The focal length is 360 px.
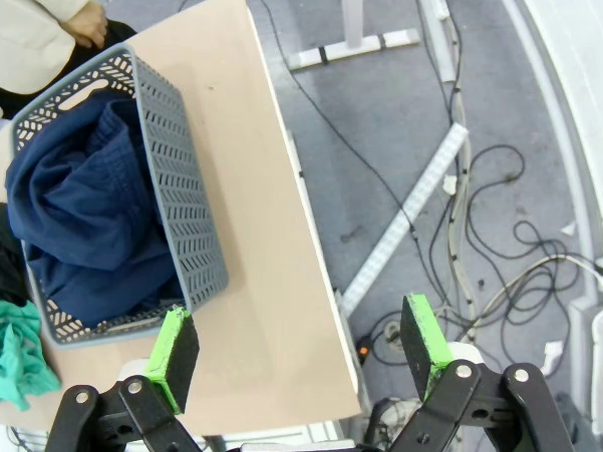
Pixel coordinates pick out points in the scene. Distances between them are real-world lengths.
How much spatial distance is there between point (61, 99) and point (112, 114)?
112mm

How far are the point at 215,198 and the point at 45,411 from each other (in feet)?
1.860

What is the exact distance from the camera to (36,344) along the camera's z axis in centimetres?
48.4

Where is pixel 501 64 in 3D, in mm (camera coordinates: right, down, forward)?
(763, -624, 1164)

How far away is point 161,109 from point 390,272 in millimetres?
1059

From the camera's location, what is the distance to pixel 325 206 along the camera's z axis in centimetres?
130.0

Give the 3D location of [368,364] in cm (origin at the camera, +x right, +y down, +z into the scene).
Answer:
(25.1, 51.8, 129.0)

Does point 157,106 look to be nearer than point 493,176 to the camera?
Yes

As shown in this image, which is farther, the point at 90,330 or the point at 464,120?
the point at 464,120

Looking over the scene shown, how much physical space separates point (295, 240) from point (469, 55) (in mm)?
1198

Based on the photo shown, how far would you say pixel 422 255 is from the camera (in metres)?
1.245

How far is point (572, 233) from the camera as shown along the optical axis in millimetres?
1129

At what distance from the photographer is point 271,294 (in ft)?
1.415

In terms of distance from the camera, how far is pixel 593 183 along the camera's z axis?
1027mm

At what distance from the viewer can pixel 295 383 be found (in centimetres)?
43.1

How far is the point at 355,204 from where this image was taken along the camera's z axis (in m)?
1.282

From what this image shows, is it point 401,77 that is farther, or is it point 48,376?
point 401,77
